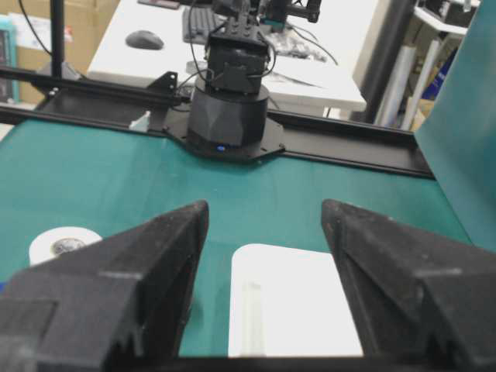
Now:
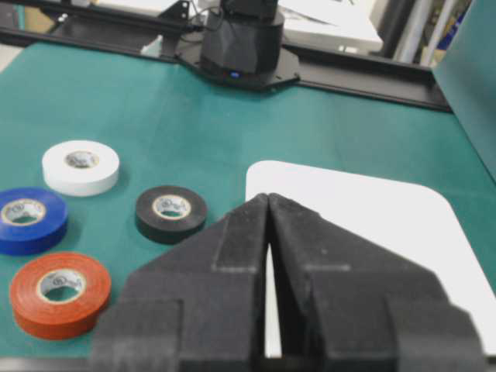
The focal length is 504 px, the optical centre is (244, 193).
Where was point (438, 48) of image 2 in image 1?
[422, 98]
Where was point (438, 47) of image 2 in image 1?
[422, 97]
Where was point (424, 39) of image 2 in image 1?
[409, 88]
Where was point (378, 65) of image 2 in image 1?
[361, 130]
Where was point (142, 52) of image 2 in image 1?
[131, 127]
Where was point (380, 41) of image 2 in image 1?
[364, 101]
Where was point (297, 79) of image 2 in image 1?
[283, 150]
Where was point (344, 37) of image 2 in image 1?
[329, 99]
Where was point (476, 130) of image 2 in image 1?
[458, 198]
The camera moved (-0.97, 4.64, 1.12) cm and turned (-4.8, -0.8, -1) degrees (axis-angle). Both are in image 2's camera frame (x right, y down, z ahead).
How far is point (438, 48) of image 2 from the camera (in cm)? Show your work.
In image 1: (422, 98)
Lens distortion: small
With the camera's turn undone = (422, 98) rotated by (4.8, 0.8, 1) degrees = (436, 56)
Shift in y = 56 - 48 = 8 px, too small to triangulate
Depth by eye ≈ 337.2 cm
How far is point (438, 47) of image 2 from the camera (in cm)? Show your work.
In image 1: (422, 97)
Lens distortion: small
With the camera's turn undone = (422, 97) rotated by (4.8, 0.8, 1) degrees = (436, 55)
Shift in y = 55 - 47 = 8 px, too small to triangulate
Depth by eye ≈ 340.8 cm
